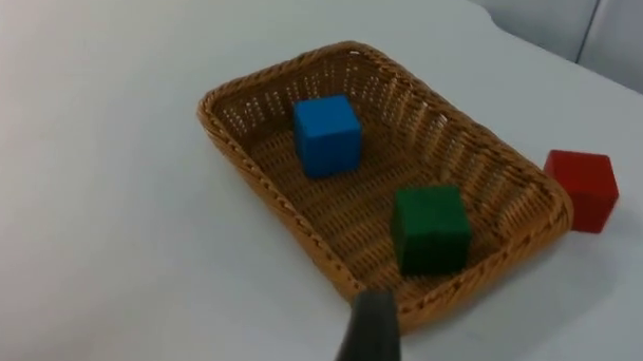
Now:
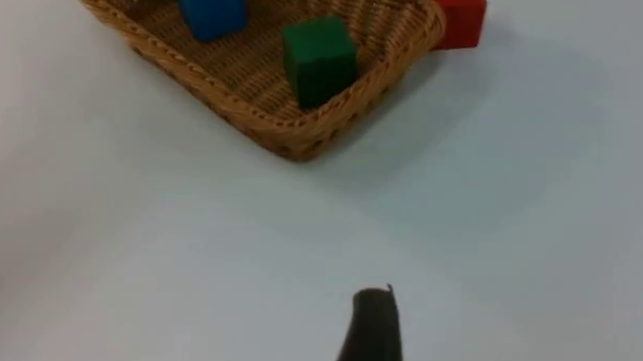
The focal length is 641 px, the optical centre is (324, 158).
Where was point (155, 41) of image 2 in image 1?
[267, 184]
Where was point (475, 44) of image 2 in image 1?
[599, 231]
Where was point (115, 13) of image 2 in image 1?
[234, 145]
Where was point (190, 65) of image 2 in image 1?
[298, 218]
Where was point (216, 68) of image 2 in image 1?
[321, 210]
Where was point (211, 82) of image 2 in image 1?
[316, 241]
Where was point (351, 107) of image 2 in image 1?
[460, 298]
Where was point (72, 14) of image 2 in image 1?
[190, 126]
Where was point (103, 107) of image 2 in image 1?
[203, 233]
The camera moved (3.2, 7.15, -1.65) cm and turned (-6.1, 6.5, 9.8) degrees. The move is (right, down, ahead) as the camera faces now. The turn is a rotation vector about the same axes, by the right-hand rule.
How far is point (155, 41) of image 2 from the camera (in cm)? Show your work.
Match in image 1: (267, 184)
Lens distortion: small
With the camera's turn undone = (267, 184) rotated by (6.1, -6.5, -9.8) degrees = (192, 132)
Disparity in y = 132 - 41 = 91 px
Pixels from centre = 132 - 158 = -26 px
Depth = (focal length * move down - pixels from centre * move ahead) / disparity = (641 * 7.15 - (-26) * (-1.65)) / 91 = (4583.15 - 42.9) / 91 = 4540.25 / 91 = 49.9 cm
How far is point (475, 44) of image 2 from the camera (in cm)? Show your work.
Match in image 1: (599, 231)
Lens distortion: small
With the camera's turn undone = (599, 231) rotated by (6.1, -6.5, -9.8) degrees = (518, 121)
Disparity in y = 121 - 44 = 77 px
Pixels from centre = 121 - 158 = -37 px
Depth = (focal length * move down - pixels from centre * move ahead) / disparity = (641 * 7.15 - (-37) * (-1.65)) / 77 = (4583.15 - 61.05) / 77 = 4522.1 / 77 = 58.7 cm
